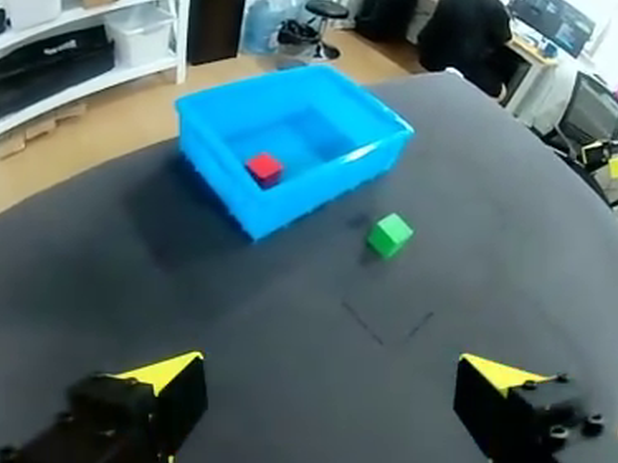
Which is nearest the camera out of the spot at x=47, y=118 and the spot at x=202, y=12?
spot at x=47, y=118
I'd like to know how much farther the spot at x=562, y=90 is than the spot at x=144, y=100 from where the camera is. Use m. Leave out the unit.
0.50
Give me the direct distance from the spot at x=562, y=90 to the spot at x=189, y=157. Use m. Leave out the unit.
2.90
